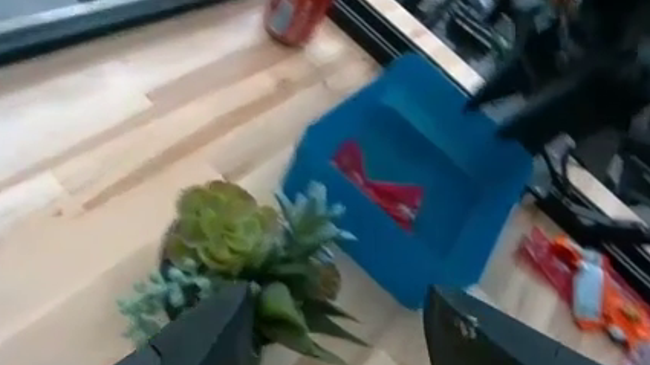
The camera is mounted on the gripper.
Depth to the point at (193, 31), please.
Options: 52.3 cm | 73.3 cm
52.3 cm
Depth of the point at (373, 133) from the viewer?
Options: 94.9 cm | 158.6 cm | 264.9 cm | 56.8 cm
56.8 cm
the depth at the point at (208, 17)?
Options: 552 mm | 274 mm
552 mm
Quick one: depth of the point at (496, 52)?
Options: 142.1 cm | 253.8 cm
253.8 cm
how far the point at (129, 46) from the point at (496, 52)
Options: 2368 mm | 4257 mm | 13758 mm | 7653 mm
2368 mm
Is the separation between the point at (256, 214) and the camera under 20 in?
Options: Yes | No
Yes
